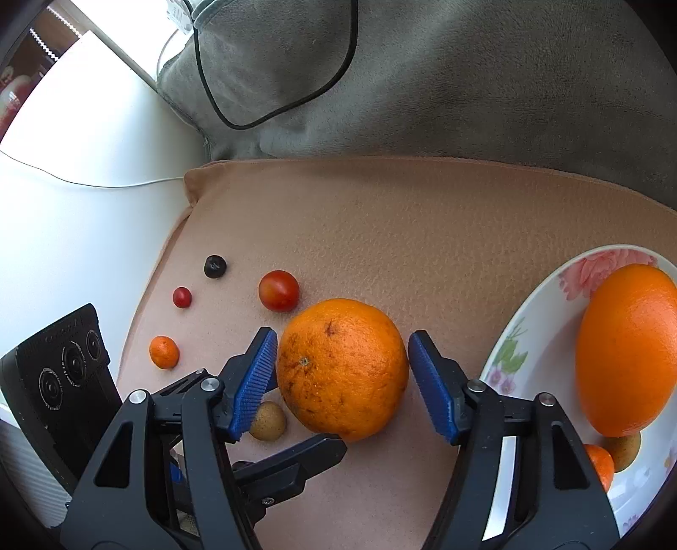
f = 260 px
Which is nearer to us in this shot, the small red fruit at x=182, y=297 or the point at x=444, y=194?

Should be the point at x=444, y=194.

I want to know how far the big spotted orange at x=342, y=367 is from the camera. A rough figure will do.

About 10 centimetres from the camera.

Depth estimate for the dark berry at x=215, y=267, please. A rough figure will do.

I'd estimate 25 centimetres.

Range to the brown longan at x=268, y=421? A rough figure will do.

Maybe 14 centimetres.

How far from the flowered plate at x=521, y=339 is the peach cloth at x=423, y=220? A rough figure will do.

They're about 10 centimetres apart.

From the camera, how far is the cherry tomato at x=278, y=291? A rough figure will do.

I'd estimate 18 centimetres.

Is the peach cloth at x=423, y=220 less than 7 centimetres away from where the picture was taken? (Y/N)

N

